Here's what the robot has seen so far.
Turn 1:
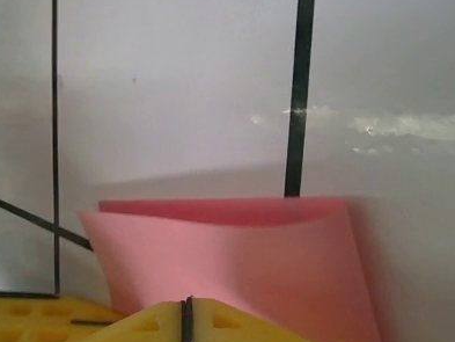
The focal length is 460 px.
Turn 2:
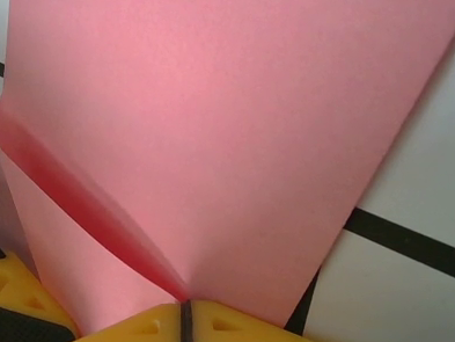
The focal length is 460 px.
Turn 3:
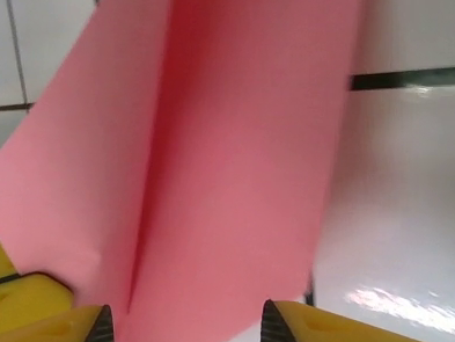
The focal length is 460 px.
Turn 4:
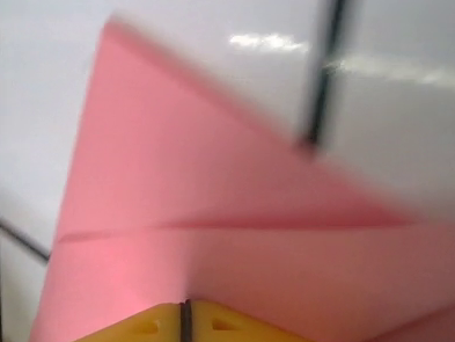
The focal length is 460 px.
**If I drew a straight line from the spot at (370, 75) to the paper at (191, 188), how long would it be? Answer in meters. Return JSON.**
{"result_m": 0.039}

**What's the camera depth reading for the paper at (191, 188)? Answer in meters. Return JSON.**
{"result_m": 0.089}

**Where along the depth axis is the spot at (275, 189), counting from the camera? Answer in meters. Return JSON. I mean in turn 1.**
{"result_m": 0.107}

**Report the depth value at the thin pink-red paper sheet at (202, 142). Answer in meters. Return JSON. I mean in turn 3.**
{"result_m": 0.154}

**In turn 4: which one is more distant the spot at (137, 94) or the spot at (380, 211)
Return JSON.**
{"result": "spot at (137, 94)"}

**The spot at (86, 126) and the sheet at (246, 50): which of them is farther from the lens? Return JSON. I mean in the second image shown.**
{"result": "spot at (86, 126)"}

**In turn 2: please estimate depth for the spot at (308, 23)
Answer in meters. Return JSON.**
{"result_m": 0.065}

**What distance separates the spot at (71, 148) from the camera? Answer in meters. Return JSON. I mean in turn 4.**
{"result_m": 0.109}

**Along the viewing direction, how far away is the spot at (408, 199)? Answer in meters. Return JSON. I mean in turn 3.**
{"result_m": 0.117}

